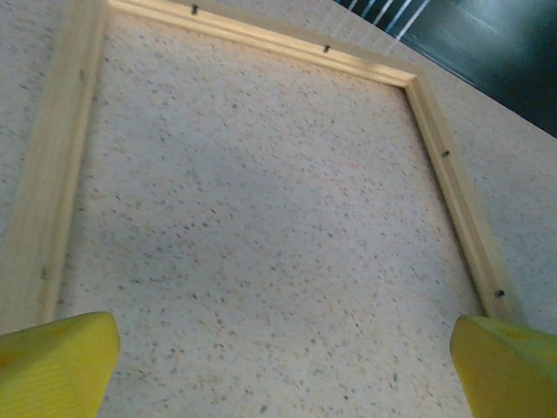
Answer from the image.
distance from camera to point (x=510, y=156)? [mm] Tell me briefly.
The camera sees point (x=510, y=156) at a depth of 419 mm.

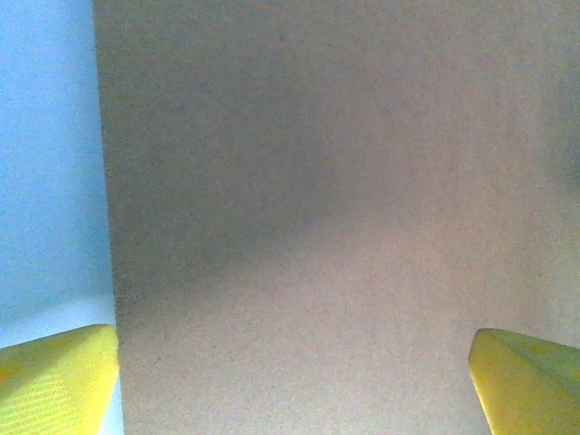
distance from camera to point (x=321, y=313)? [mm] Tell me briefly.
The camera sees point (x=321, y=313) at a depth of 154 mm.

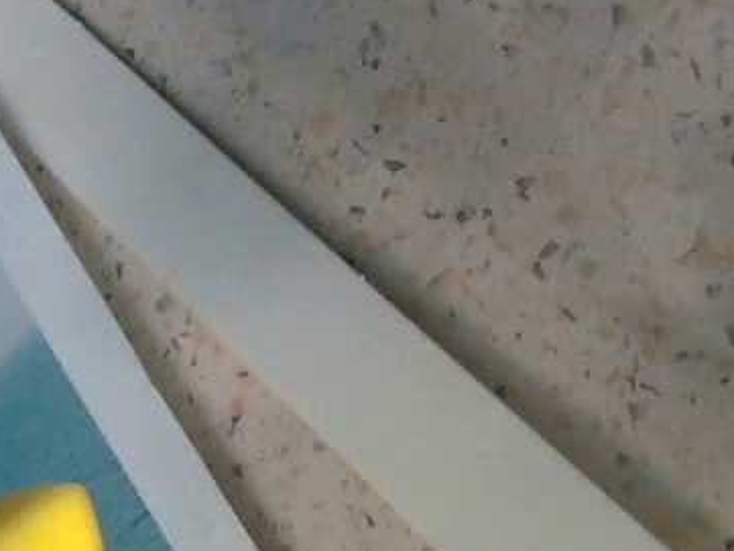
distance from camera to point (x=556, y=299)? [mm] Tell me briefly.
The camera sees point (x=556, y=299) at a depth of 107 mm.

